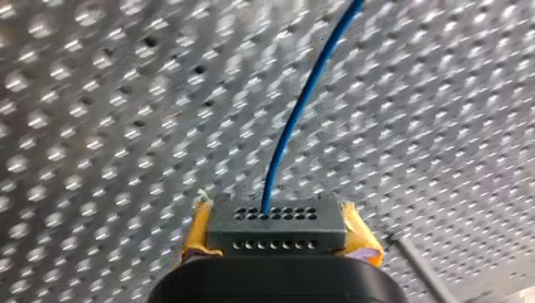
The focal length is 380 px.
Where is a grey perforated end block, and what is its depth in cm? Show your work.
Location: (302, 229)
Edges: (208, 224), (343, 224)
Size in pixels = 343 - 208 = 135 px
Actual size ~ 4.0 cm
Distance = focal length * actual size / size in pixels = 380 * 4.0 / 135 = 11.3 cm
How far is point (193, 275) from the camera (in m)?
0.079
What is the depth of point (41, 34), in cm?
17.1
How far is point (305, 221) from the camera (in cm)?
11.3
